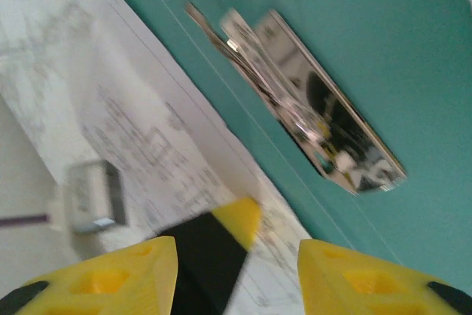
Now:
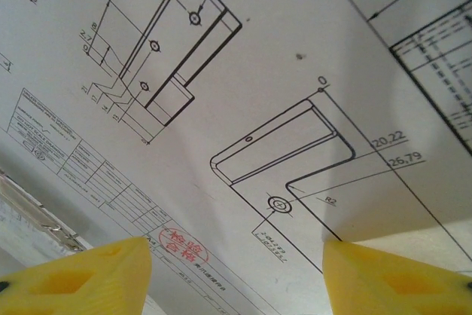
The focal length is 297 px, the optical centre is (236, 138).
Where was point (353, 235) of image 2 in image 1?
moved
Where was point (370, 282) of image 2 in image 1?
on the gripper
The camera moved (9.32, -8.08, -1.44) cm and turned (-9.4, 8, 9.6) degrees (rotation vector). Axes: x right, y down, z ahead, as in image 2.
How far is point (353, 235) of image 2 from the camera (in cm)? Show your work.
Same point in image 1: it moved, so can't triangulate
Estimated depth ≈ 8.3 cm
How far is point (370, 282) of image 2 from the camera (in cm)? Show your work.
Same point in image 1: it moves with the camera, so can't triangulate
Estimated depth ≈ 6.4 cm
